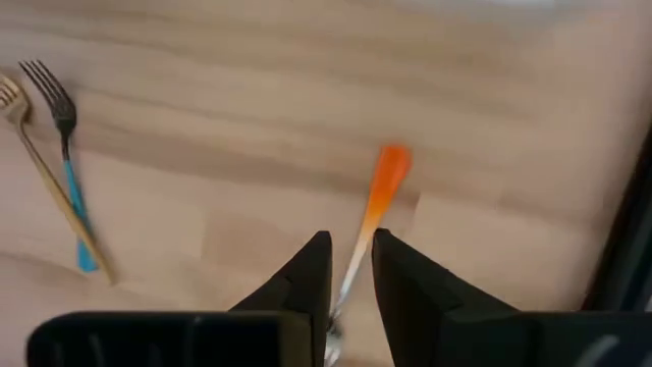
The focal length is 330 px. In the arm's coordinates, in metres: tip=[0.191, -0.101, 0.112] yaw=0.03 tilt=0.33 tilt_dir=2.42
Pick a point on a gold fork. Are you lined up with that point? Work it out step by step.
Gold fork: pixel (14, 103)
Going straight down, the gripper lands at: (383, 188)
Error right in the image: about -0.312 m
Error up in the image: about 0.064 m
Image right, in the arm's axes = (cos(yaw), sin(yaw)) = (cos(0.03), sin(0.03)) = (1.000, 0.030)
Image up, in the arm's axes = (-sin(yaw), cos(yaw)) = (-0.030, 1.000)
Move = error right * image right + error up * image up = -0.312 * (1.000, 0.030) + 0.064 * (-0.030, 1.000) = (-0.314, 0.055) m
Target = tip + move = (0.191, -0.101) + (-0.314, 0.055) = (-0.123, -0.046) m
Length of the move = sqrt((-0.314)^2 + 0.055^2) = 0.319 m
Lined up (within 0.02 m)? 0.319 >= 0.02, so no
